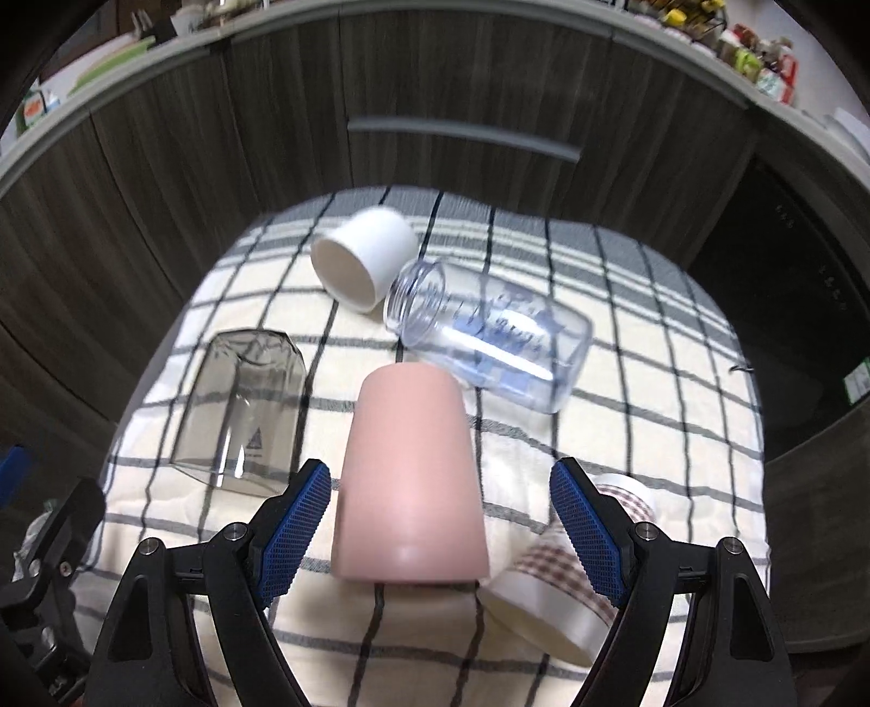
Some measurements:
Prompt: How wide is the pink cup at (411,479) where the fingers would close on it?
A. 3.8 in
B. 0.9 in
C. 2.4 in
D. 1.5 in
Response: C

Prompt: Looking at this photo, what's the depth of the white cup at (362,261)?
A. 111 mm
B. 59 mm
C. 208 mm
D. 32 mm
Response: C

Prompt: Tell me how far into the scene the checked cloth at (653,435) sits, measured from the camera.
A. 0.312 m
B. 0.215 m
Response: B

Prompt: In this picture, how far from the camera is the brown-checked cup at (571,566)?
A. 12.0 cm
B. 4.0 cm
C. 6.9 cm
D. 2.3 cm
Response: A

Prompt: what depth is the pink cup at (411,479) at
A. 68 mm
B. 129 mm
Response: B

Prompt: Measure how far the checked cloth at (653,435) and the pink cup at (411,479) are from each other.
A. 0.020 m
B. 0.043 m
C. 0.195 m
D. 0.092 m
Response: C

